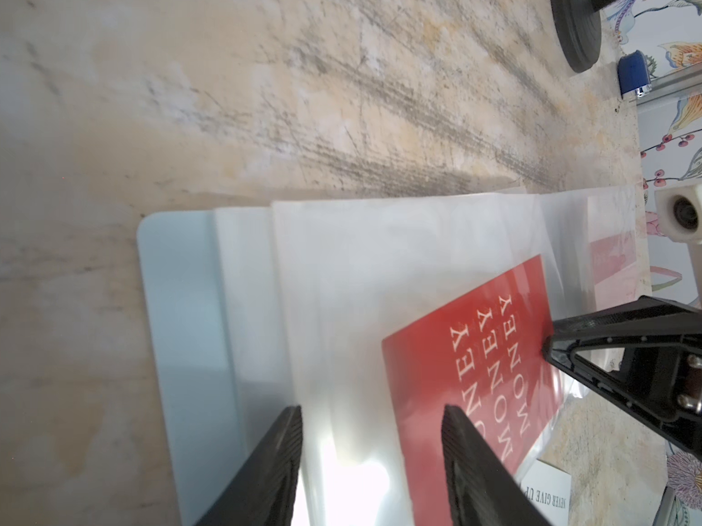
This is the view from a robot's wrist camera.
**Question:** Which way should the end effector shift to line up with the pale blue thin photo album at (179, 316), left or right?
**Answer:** left

